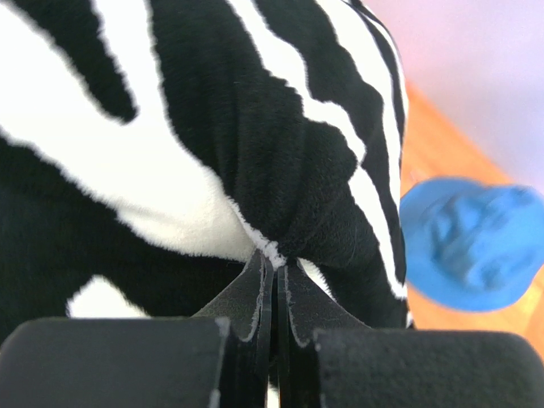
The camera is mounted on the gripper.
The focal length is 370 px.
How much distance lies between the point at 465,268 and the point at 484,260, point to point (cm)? 2.6
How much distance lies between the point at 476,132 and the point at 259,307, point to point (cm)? 60.5
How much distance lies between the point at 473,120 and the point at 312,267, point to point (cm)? 55.2
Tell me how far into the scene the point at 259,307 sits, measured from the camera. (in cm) 8.5
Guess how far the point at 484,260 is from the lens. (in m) 0.445
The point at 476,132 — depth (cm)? 57.5
